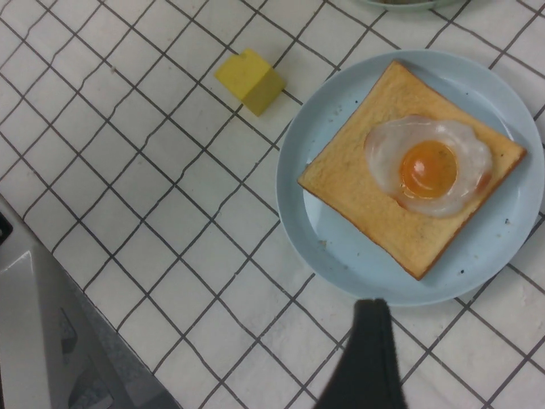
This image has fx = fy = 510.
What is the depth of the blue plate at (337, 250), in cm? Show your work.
True size ≈ 18.5 cm
Opposite edges: (277, 177), (544, 177)
Size in pixels = 544 − 277 = 267 px
Depth = focal length × true size / size in pixels = 510 × 18.5 / 267 = 35.3 cm
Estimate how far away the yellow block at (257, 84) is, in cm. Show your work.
True size ≈ 4.7 cm
Opposite edges: (229, 58), (273, 100)
Size in pixels = √((273 − 229)² + (100 − 58)²) = 61 px
Depth = focal length × true size / size in pixels = 510 × 4.7 / 61 = 39.3 cm
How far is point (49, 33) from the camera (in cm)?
51.1
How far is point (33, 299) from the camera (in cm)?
45.5
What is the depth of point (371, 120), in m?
0.378
